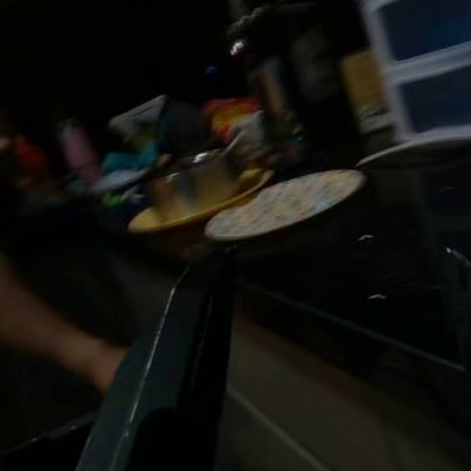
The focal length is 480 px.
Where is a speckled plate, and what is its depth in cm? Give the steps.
Pixel: (285, 207)
Opposite edges: (206, 235), (362, 174)
Size in pixels = √((362 − 206)² + (235 − 174)²) = 168 px
Actual size ≈ 18.6 cm
Distance = focal length × actual size ÷ size in pixels = 480 × 18.6 ÷ 168 = 53.1 cm
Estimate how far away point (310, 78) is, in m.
0.885
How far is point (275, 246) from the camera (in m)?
0.425
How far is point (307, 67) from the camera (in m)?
0.874
